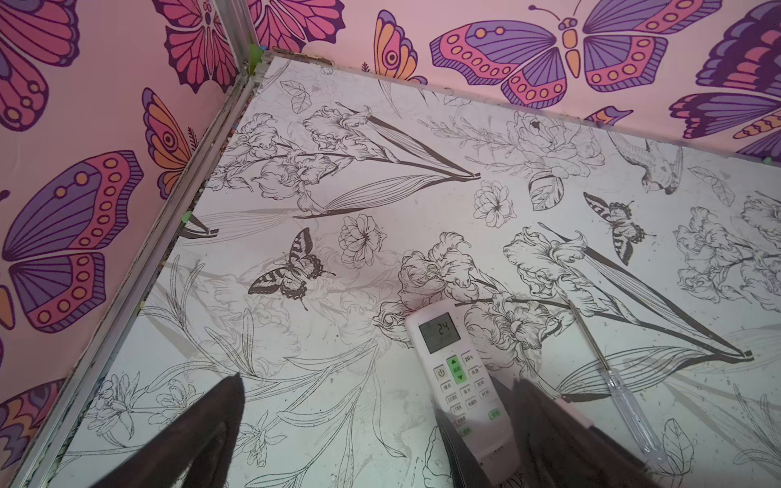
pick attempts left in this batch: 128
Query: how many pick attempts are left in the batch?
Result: 128 pick attempts
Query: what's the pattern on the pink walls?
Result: They have large purple, orange and pink butterflies on them.
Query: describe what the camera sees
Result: A white remote and a clear-handled screwdriver lie on a surface printed with flowers and butterflies, with pink butterfly-patterned walls behind and dark gripper fingers at the bottom edge.
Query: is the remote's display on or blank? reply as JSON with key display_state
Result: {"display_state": "on"}
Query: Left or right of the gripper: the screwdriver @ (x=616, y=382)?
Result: Right
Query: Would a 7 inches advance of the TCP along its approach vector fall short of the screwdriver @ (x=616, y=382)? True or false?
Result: False
